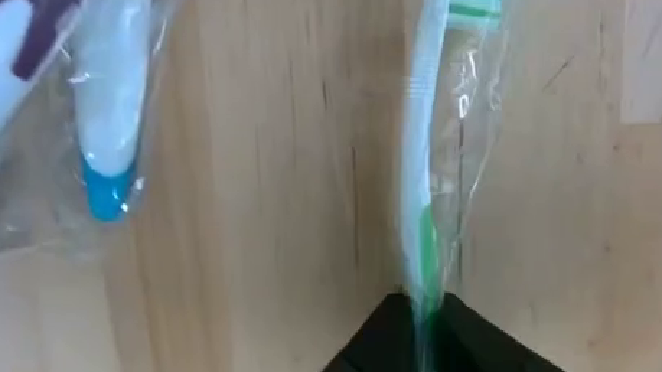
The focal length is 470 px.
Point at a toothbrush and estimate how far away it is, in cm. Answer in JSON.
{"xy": [108, 41], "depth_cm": 8.4}
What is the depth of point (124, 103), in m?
0.09
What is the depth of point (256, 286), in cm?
9.5
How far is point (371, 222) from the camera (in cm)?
9.0
